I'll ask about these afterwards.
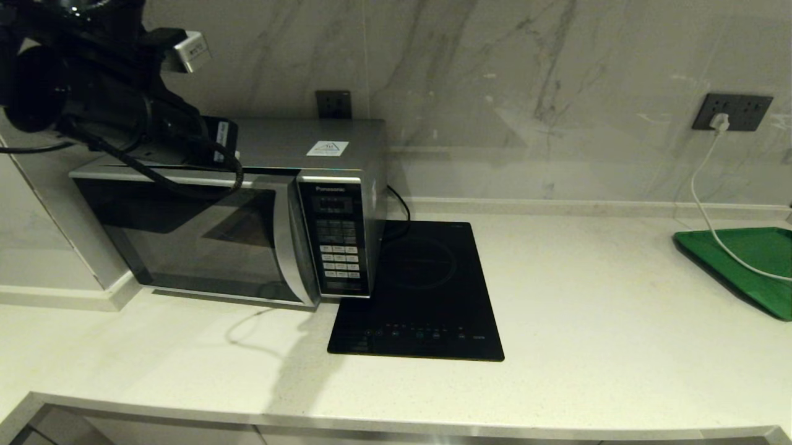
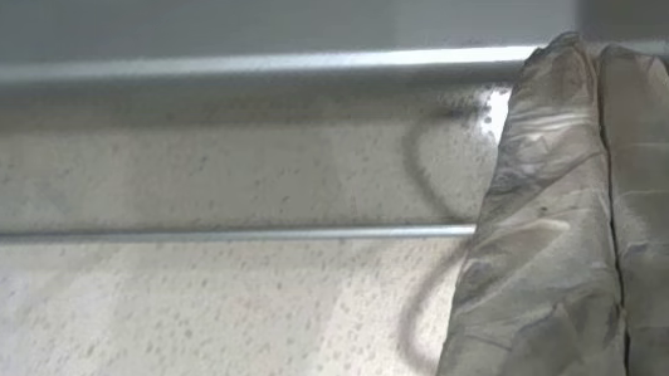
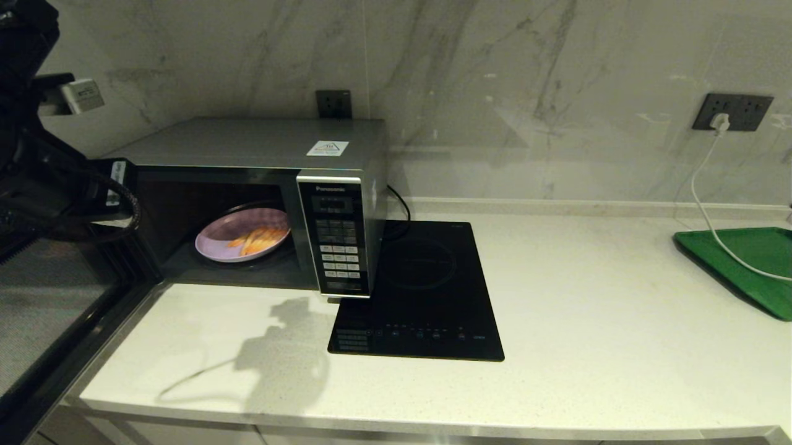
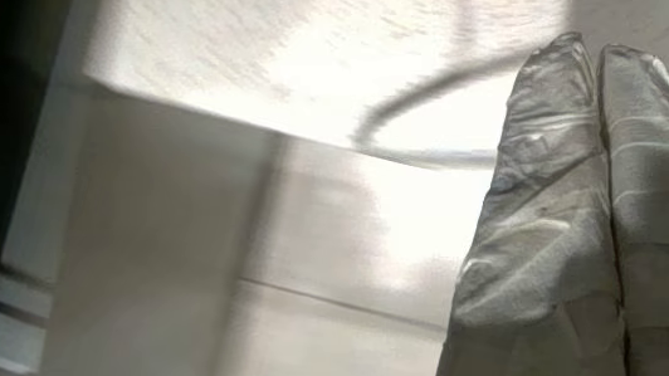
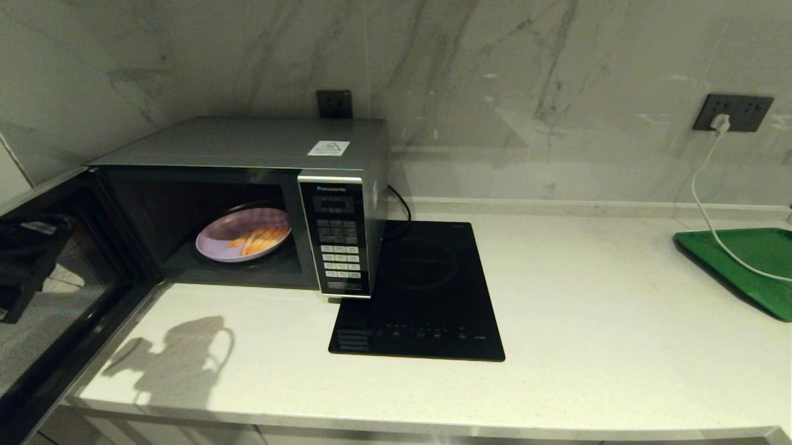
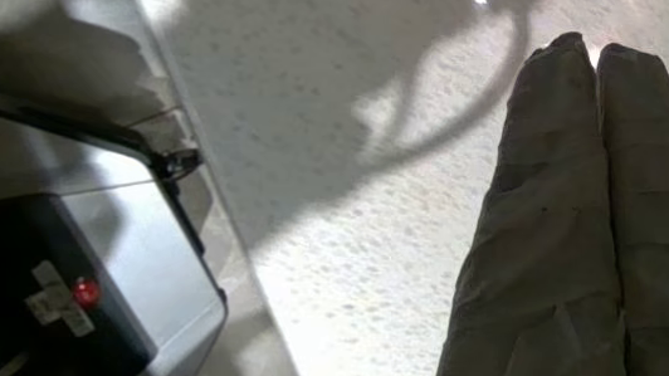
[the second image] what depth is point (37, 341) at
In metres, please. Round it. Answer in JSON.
{"answer_m": 0.53}

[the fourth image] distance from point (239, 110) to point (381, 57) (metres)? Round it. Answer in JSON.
{"answer_m": 0.08}

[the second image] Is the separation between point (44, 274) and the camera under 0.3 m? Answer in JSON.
{"answer": false}

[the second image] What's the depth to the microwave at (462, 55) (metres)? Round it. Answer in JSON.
{"answer_m": 0.17}

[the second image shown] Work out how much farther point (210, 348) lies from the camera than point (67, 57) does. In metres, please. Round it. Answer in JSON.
{"answer_m": 0.29}

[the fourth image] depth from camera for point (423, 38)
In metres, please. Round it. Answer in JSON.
{"answer_m": 0.43}

